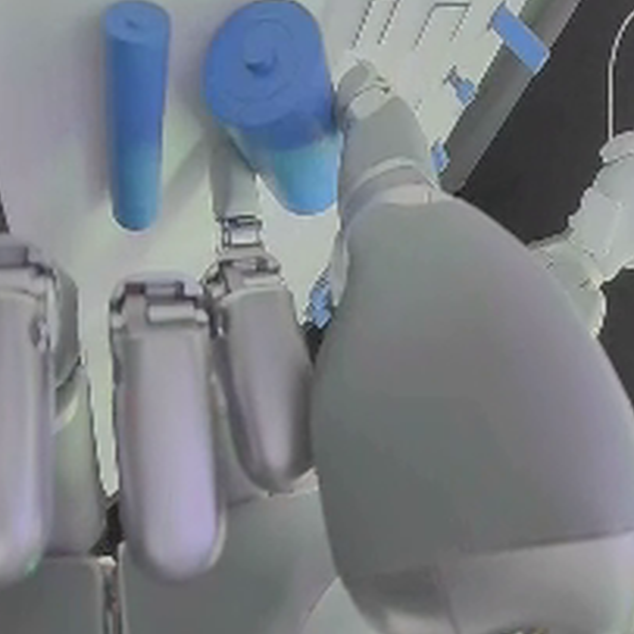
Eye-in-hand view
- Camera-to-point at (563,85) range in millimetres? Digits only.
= 607
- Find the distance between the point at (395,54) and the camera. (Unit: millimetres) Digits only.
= 151
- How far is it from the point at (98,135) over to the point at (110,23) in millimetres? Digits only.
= 30
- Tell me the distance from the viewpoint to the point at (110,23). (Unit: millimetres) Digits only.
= 68
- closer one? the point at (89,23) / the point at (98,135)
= point at (89,23)
